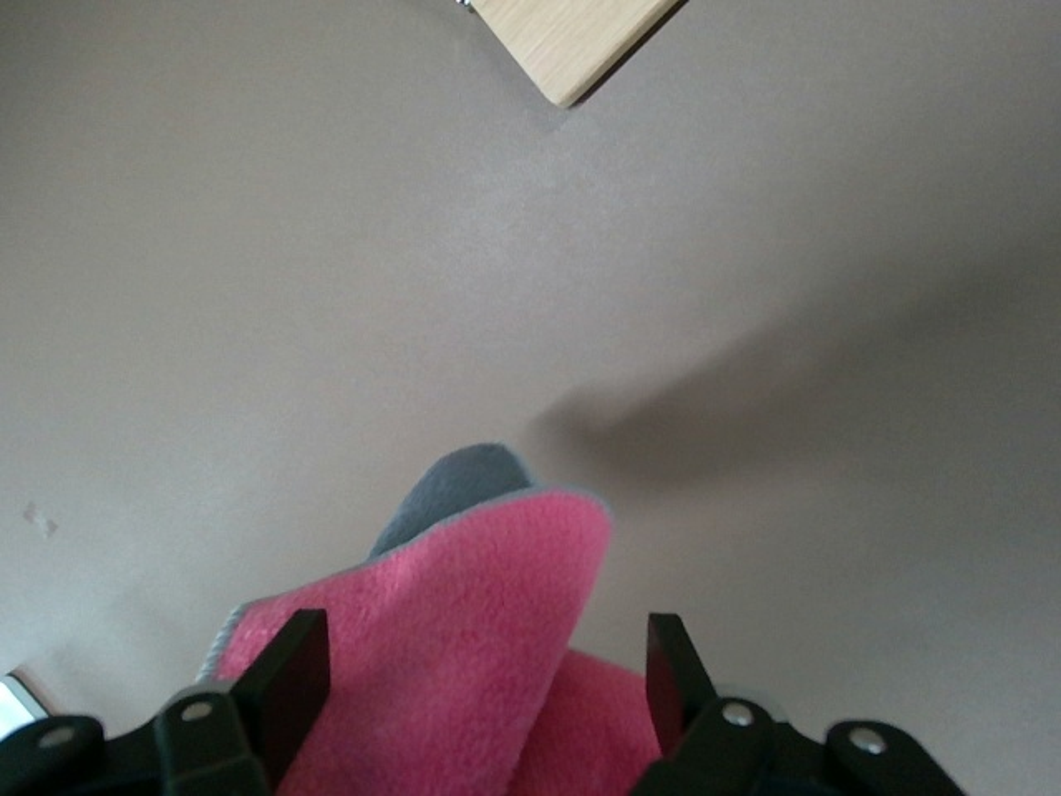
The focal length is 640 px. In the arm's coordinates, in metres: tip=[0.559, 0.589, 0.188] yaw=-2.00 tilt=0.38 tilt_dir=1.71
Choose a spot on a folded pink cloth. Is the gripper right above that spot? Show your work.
Folded pink cloth: at (450, 647)
Where the gripper would land: (492, 634)
Offset right in the image ≈ -0.003 m
Offset up in the image ≈ 0.009 m (measured parallel to the ground, though from here the point appears below the landing spot)
Image right, in the arm's axes = (cos(yaw), sin(yaw)) = (cos(-2.00), sin(-2.00)) = (-0.416, -0.909)
Image up, in the arm's axes = (-sin(yaw), cos(yaw)) = (0.909, -0.416)
Move = offset right · image right + offset up · image up = -0.003 · (-0.416, -0.909) + 0.009 · (0.909, -0.416) = (0.009, -0.001) m
Goal = tip + move = (0.559, 0.589) + (0.009, -0.001) = (0.568, 0.588) m
Length of the move = √(0.009² + (-0.001)²) = 0.009 m
Lined up (within 0.02 m)? 0.009 < 0.02, so yes
